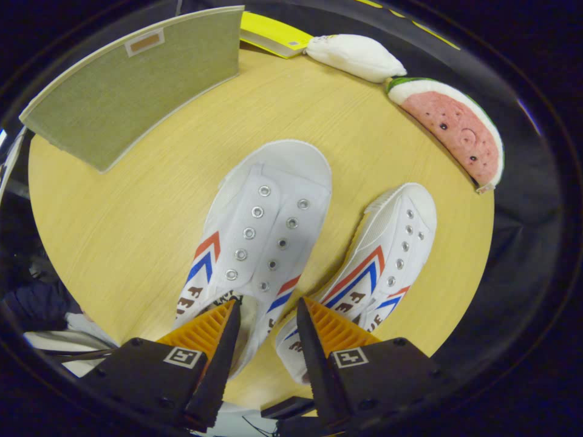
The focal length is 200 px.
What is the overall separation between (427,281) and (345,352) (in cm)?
22.3

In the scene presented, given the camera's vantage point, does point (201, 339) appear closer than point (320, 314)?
Yes

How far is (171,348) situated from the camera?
0.185 feet

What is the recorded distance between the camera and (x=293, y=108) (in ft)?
0.675

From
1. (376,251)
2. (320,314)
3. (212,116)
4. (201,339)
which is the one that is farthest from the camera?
(212,116)

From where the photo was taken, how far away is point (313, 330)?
0.313 feet

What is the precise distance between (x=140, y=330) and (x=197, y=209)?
0.533 feet

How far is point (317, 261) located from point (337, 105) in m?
0.235

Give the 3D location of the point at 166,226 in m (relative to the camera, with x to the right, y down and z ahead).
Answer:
(-0.111, 0.008, 0.150)

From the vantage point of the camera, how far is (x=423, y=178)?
23.8 cm

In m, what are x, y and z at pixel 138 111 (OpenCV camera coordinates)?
(-0.160, -0.137, 0.129)

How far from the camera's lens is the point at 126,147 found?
0.491ft

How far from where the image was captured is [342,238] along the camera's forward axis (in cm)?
18.7

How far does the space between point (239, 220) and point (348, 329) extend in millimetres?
112

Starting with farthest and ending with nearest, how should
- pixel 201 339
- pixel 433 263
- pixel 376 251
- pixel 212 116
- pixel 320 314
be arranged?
pixel 433 263 → pixel 212 116 → pixel 376 251 → pixel 320 314 → pixel 201 339

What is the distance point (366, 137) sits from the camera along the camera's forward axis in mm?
223

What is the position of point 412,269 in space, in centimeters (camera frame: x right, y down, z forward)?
(11.7, 5.3, 15.4)

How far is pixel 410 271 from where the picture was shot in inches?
6.00

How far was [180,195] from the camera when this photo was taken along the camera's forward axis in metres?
0.158

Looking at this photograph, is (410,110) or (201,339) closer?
(201,339)

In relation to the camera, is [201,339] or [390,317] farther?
[390,317]

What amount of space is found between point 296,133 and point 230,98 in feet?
0.337
